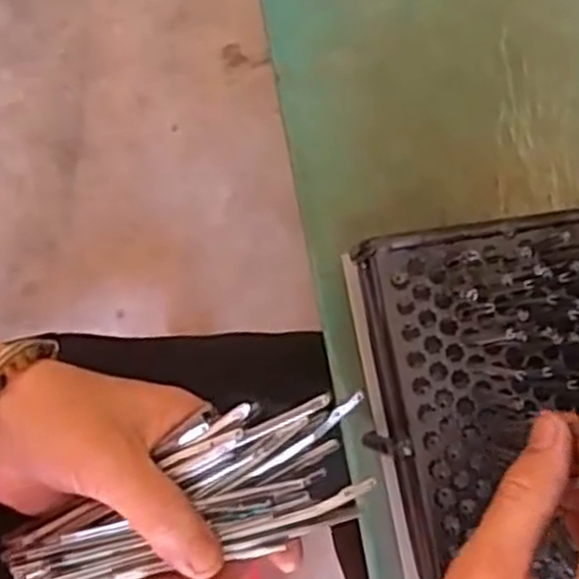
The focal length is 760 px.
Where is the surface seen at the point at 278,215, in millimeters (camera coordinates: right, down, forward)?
(-14, -102, 1036)

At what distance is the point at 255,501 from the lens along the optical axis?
321mm

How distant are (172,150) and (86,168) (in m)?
0.121

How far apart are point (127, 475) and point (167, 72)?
2.873 feet

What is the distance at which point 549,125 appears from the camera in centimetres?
45.2

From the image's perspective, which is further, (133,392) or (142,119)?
(142,119)

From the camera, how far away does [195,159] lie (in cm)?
106.8

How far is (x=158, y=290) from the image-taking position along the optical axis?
40.13 inches

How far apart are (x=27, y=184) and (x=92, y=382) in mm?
799

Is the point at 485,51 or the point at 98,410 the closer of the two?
the point at 98,410

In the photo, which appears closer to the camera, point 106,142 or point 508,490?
point 508,490

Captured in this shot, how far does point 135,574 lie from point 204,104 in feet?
2.804

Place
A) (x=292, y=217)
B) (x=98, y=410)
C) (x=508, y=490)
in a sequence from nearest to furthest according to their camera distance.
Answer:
(x=508, y=490) → (x=98, y=410) → (x=292, y=217)

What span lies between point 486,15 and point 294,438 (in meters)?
0.295

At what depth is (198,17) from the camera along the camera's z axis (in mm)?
1089

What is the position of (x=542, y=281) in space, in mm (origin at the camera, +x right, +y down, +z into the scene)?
(105, -3, 314)

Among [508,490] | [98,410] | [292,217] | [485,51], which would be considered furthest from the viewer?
[292,217]

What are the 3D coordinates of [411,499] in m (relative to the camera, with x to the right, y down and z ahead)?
(0.053, 0.089, 0.335)

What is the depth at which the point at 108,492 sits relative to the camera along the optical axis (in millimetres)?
299

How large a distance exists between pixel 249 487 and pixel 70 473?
0.070 metres

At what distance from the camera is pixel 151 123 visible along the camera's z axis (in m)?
1.074

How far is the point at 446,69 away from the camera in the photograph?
0.457m

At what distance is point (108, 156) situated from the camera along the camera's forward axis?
1063 millimetres
